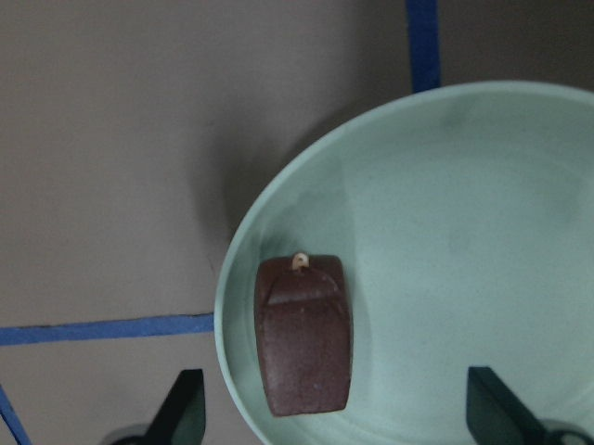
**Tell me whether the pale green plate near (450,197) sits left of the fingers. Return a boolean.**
False

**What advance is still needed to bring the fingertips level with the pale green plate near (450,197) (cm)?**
1.4 cm

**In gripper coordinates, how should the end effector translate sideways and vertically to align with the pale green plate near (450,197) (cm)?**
Right 4.7 cm / up 6.7 cm

